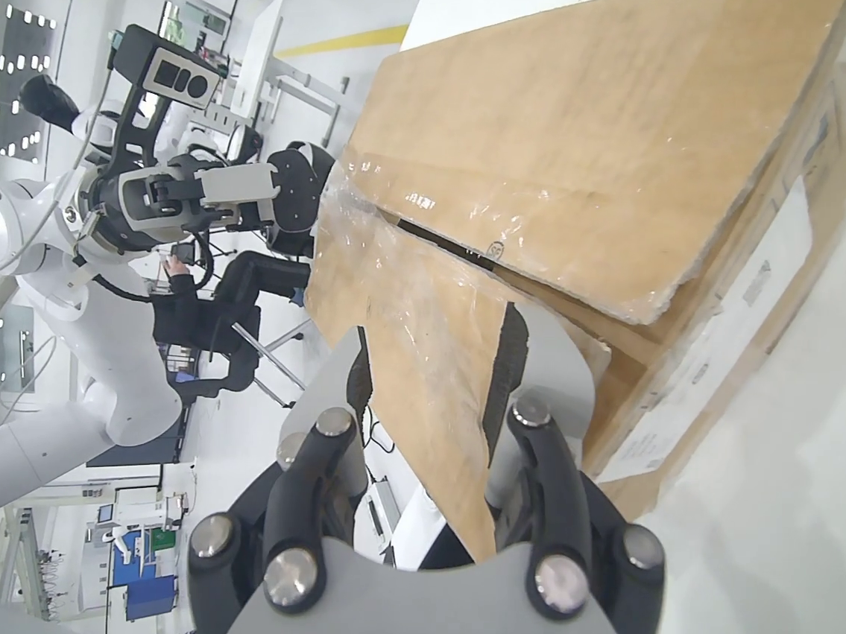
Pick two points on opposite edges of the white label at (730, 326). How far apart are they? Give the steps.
Actual size ≈ 13.2 cm
Edge pixels: (631, 476), (807, 210)
Size in the image = sqrt((807 - 631)^2 + (476 - 210)^2) = 319 px
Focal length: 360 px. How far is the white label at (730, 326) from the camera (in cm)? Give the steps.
Depth = focal length * actual size / size in the image = 360 * 13.2 / 319 = 14.9 cm
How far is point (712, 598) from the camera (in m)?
0.211
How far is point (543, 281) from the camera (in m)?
0.130
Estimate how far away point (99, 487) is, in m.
4.838
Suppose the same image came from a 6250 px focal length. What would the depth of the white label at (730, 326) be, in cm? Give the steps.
Depth = focal length * actual size / size in the image = 6250 * 13.2 / 319 = 258.6 cm
